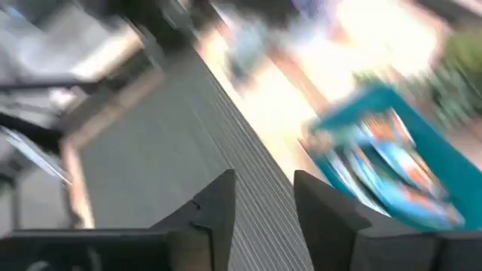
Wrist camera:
Query: The teal bin at (342, 121) — how far ahead of the fingertips along the approach axis? Give it in cm. Reply in plain English.
Result: Only counting the approach direction, the teal bin at (342, 121) is forward of the fingertip plane by 20.0 cm.
Query: teleop check: sideways distance from claw to the teal bin at (342, 121)? Give it in cm. Reply in plain English.
Result: To be in line with the teal bin at (342, 121), the fingertips should slide 11.6 cm right.
